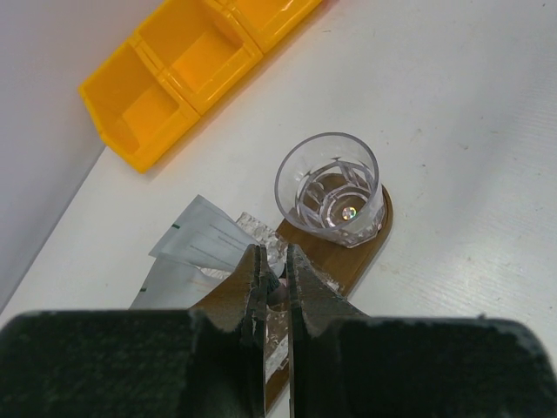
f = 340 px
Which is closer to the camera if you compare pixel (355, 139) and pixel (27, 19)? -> Pixel (355, 139)
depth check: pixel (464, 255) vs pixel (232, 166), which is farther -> Pixel (232, 166)
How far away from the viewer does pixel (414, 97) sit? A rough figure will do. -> ~38 cm
